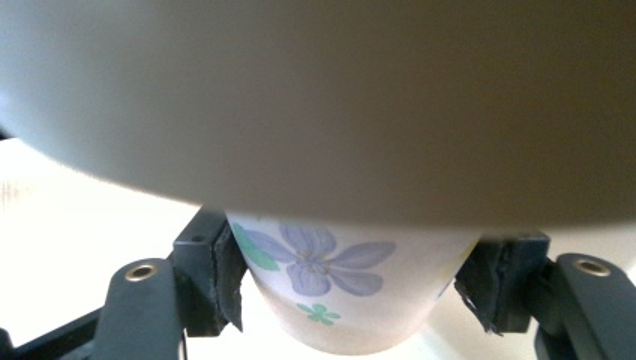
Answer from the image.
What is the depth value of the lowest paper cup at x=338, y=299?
6.6 centimetres

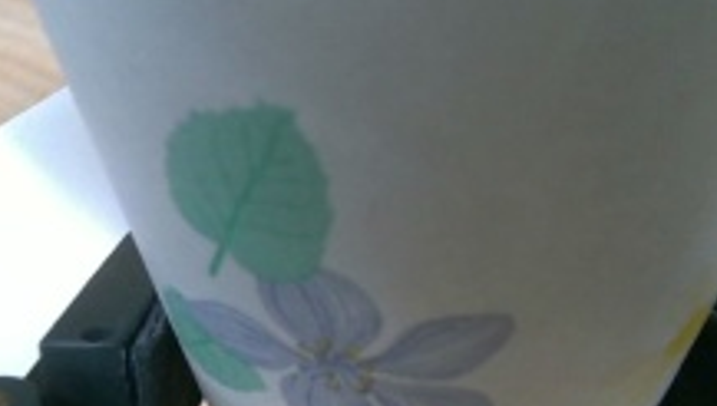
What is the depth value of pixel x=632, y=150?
4.2 centimetres

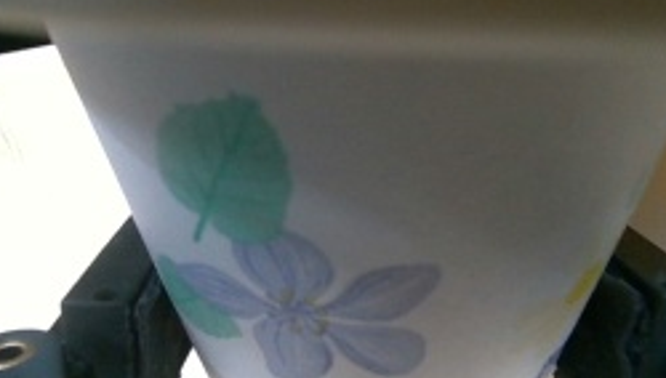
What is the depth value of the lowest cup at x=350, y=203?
4.8 centimetres

